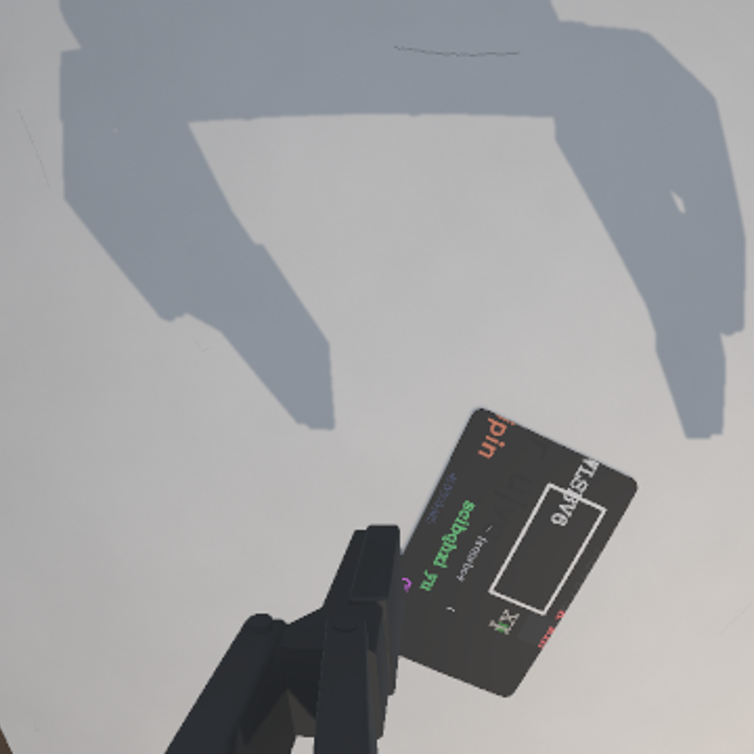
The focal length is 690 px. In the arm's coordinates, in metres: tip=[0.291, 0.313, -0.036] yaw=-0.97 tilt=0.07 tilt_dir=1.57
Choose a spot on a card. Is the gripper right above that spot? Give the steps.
Card: pixel (503, 551)
Spot straight below the gripper: (575, 499)
Offset right in the picture ~ -0.022 m
Offset up in the picture ~ -0.016 m
Picture right, in the arm's axes = (cos(yaw), sin(yaw)) = (cos(-0.97), sin(-0.97)) = (0.565, -0.825)
Picture up, in the arm's axes = (-sin(yaw), cos(yaw)) = (0.825, 0.565)
Move = offset right * picture right + offset up * picture up = -0.022 * (0.565, -0.825) + (-0.016) * (0.825, 0.565) = (-0.026, 0.009) m
Target = tip + move = (0.291, 0.313) + (-0.026, 0.009) = (0.265, 0.322) m
Length of the move = sqrt((-0.026)**2 + 0.009**2) = 0.028 m
Lined up (within 0.02 m)? 0.028 >= 0.02, so no
